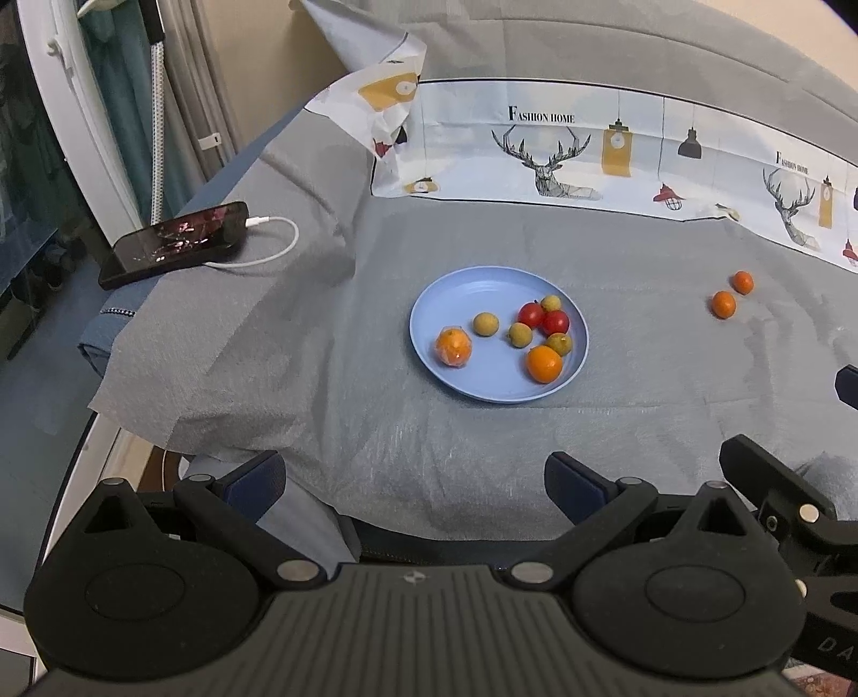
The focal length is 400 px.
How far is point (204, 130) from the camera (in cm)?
69.1
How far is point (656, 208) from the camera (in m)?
0.589
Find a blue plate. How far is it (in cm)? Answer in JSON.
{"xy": [429, 317], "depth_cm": 44.5}
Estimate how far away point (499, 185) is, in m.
0.647
